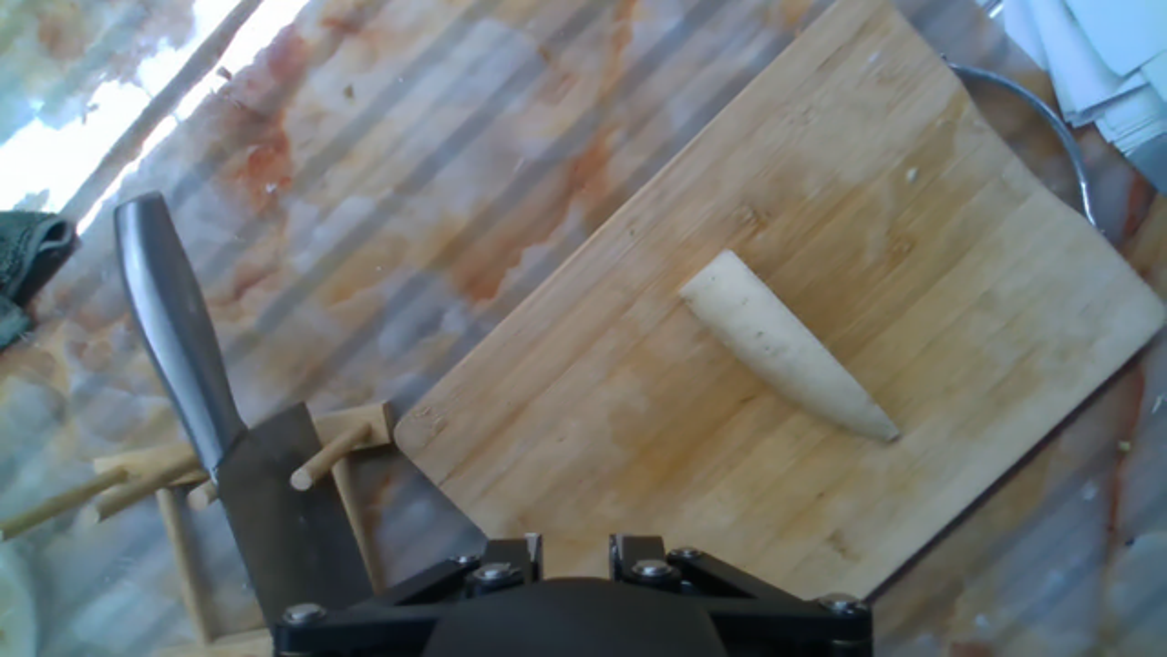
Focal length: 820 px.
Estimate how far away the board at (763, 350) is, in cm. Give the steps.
True span ~ 23.5 cm
Edges: (626, 206), (936, 533)
Span in the image = sqrt((936 - 626)**2 + (533 - 206)**2) = 451 px
Depth = focal length * true span / span in the image = 820 * 23.5 / 451 = 42.7 cm
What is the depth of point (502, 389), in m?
0.431
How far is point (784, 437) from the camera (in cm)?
43.1
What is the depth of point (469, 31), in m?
0.432
